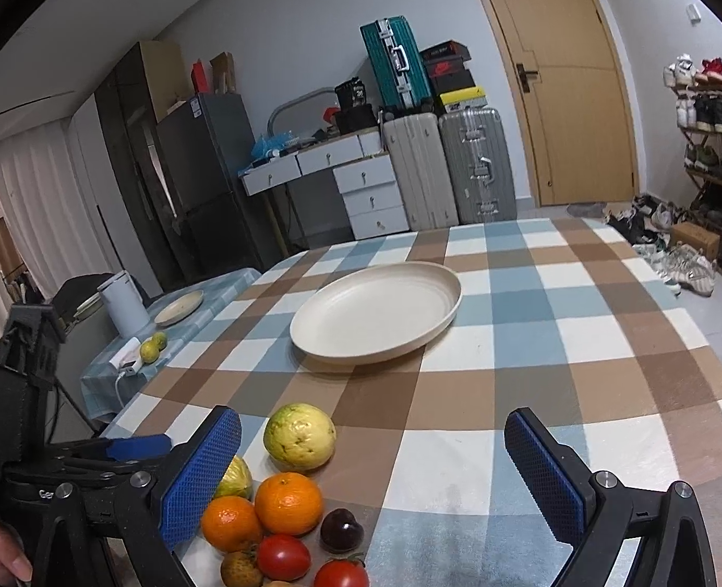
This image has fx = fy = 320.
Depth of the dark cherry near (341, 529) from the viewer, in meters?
Depth: 0.141 m.
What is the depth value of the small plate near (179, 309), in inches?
About 36.8 in.
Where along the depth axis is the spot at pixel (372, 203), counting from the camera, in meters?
The depth is 1.877 m.
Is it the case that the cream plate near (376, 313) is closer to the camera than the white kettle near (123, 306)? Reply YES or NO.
YES
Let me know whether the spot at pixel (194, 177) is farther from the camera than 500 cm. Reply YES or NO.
NO
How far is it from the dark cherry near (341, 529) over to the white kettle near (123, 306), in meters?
Roughly 1.173 m in a straight line.
